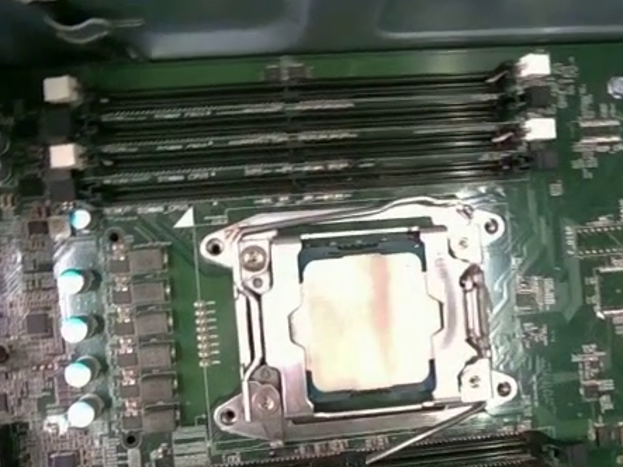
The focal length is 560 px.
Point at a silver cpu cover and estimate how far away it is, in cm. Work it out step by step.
Position in the image: (357, 298)
Edges: (238, 331), (487, 306)
Apparent size = √((487 - 238)² + (331 - 306)²) = 250 px
Physical size ≈ 8.3 cm
Depth = focal length × physical size / apparent size = 560 × 8.3 / 250 = 18.6 cm
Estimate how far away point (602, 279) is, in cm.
19.6
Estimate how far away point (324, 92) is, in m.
0.184
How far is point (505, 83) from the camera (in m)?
0.184
